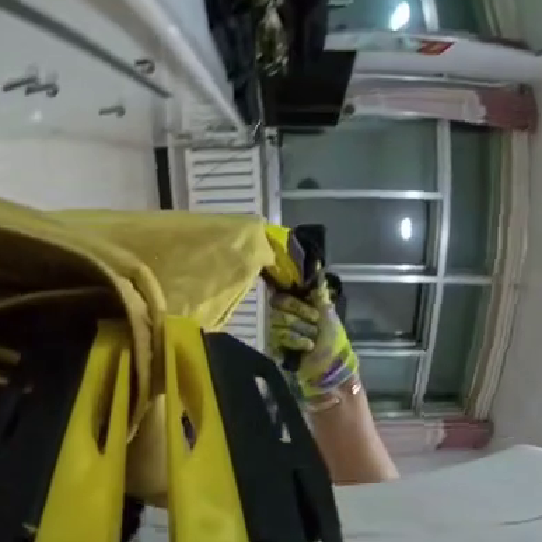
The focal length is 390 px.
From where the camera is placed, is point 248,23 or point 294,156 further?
point 294,156

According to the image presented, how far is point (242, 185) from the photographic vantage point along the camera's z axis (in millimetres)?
3081

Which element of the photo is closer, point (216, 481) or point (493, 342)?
point (216, 481)

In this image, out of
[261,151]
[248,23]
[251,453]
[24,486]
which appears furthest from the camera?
[261,151]

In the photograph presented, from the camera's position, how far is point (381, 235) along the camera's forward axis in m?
3.370

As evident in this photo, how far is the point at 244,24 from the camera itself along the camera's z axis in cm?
89.5

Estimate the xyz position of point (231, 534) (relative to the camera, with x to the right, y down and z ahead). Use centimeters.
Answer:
(-0.5, 4.7, 6.1)

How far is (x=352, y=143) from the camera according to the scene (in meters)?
3.188

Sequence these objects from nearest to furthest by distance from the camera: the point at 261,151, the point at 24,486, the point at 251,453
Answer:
the point at 24,486 → the point at 251,453 → the point at 261,151

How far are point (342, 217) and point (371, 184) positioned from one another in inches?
14.57

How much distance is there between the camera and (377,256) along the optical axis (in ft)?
11.218

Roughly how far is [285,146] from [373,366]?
209.5 cm

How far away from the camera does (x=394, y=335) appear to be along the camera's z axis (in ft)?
11.830

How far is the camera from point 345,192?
3.259 metres

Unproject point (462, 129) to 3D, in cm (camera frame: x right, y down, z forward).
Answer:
(166.2, -118.9, 314.3)

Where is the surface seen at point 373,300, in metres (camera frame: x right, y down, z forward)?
(0.919, 0.243, 3.535)

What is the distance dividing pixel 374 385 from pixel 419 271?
1.146 m

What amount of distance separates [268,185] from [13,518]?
317.6 cm

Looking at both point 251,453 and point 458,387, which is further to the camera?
point 458,387

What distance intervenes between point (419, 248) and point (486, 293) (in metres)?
0.747

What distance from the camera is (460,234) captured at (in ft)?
10.985

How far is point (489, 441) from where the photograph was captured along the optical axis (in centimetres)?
321.9

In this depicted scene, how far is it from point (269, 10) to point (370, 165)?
2497 mm
